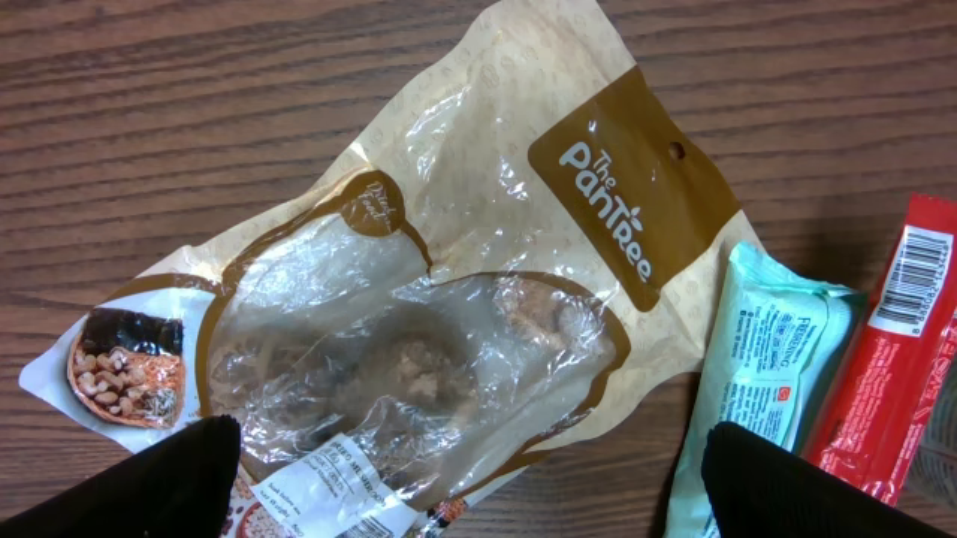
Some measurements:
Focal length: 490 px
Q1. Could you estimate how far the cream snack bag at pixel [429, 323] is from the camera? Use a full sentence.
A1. The distance from the camera to the cream snack bag at pixel [429, 323] is 166 mm.

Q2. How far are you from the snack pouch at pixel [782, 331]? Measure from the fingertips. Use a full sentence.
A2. Right now, the snack pouch at pixel [782, 331] is 127 mm from the gripper tips.

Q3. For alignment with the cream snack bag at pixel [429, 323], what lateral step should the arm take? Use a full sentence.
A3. To line the gripper up with the cream snack bag at pixel [429, 323], it needs to move 15 mm to the left.

